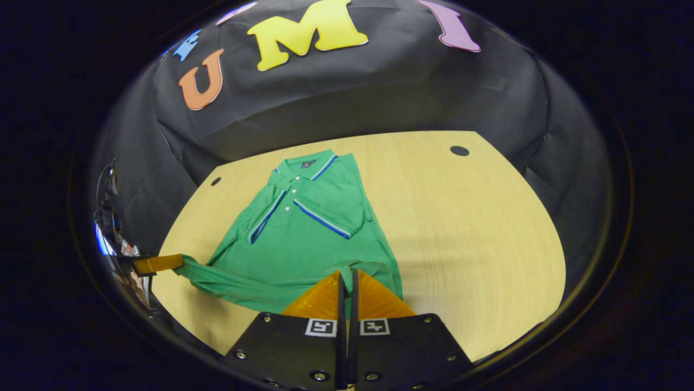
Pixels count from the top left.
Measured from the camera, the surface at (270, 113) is 47.1 centimetres away.
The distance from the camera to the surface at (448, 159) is 36.5 centimetres.
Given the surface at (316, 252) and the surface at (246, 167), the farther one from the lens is the surface at (246, 167).
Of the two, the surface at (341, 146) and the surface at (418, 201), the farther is the surface at (341, 146).
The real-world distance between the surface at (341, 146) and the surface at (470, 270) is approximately 47.5 centimetres.
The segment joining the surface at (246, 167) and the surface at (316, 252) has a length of 49.8 centimetres.
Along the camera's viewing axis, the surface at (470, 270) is 18.6 centimetres out.
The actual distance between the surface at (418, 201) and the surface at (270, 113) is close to 53.4 centimetres.
